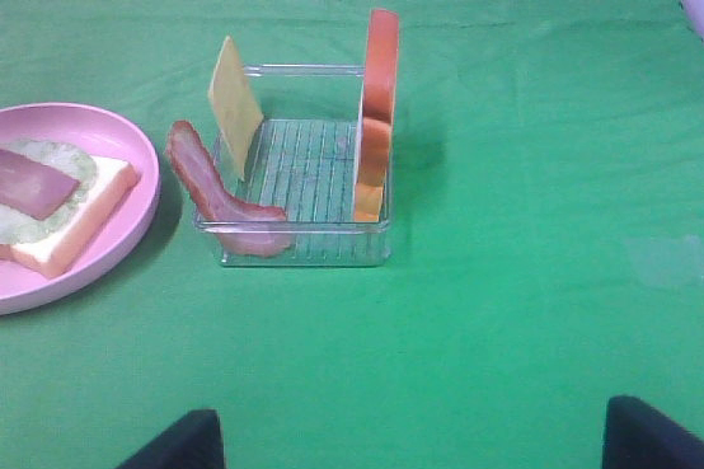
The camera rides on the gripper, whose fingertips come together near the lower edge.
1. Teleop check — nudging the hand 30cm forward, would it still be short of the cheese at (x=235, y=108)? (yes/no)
Yes
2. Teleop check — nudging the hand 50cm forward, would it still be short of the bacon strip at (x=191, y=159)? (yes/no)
No
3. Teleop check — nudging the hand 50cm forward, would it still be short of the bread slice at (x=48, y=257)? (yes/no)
No
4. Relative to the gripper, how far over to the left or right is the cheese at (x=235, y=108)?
128mm left
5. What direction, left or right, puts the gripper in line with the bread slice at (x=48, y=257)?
Left
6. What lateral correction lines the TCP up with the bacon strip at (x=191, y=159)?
136mm left
